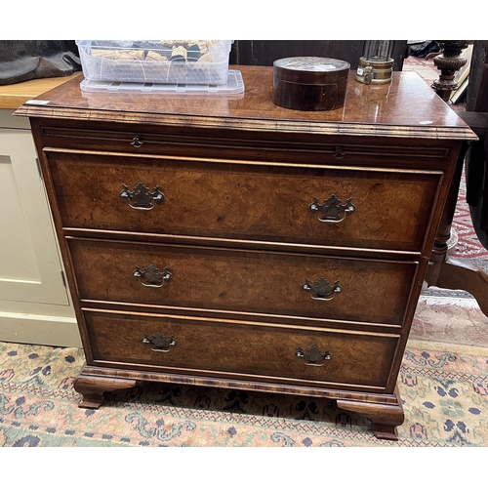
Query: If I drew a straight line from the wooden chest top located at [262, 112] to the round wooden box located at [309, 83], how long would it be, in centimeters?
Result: About 10.2 centimeters
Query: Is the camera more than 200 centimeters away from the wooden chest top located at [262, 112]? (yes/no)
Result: No
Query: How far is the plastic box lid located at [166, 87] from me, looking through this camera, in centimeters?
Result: About 139.3 centimeters
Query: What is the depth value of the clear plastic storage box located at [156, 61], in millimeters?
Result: About 1382 millimeters
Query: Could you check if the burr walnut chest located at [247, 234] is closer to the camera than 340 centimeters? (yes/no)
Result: Yes
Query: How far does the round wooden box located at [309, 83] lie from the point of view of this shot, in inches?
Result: About 49.8 inches
